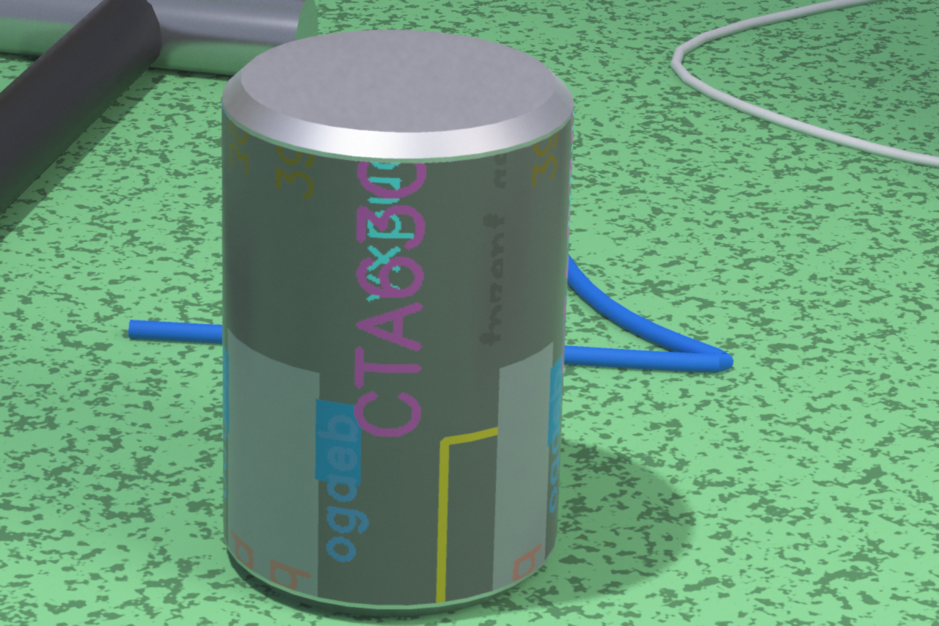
The can at (x=394, y=318) appears at a camera distance of 668 millimetres.
From the spot at pixel (x=196, y=58) to the can at (x=394, y=318) it is 359 millimetres.
The spot at pixel (x=61, y=9) and the spot at pixel (x=274, y=352) are 361 millimetres apart.
From where the picture was taken, the spot at pixel (x=159, y=608) is about 701 millimetres away.
The distance of the spot at pixel (x=579, y=232) from the spot at pixel (x=567, y=407) is about 116 millimetres.
Seen from the camera, the spot at pixel (x=61, y=9) lies at a depth of 1016 millimetres.
The nearer to the camera, of the spot at pixel (x=567, y=407) and the spot at pixel (x=241, y=92), is the spot at pixel (x=241, y=92).
The estimated distance from the spot at pixel (x=241, y=92) to the spot at pixel (x=159, y=608) is 113 millimetres.
